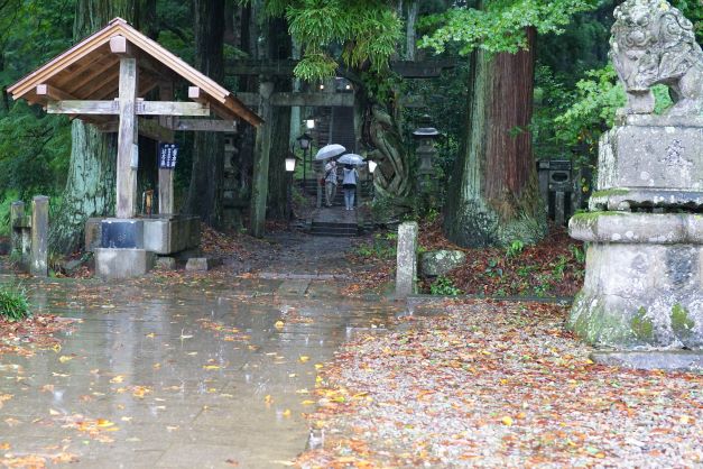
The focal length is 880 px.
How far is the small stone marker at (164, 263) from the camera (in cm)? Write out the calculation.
Edge pixels: (155, 263), (176, 263)
Actual span parallel to the image plane ≈ 35.8 cm
Span in the image = 176 − 155 = 21 px
Distance from the camera = focal length × actual span / span in the image = 880 × 35.8 / 21 = 1500.2 cm
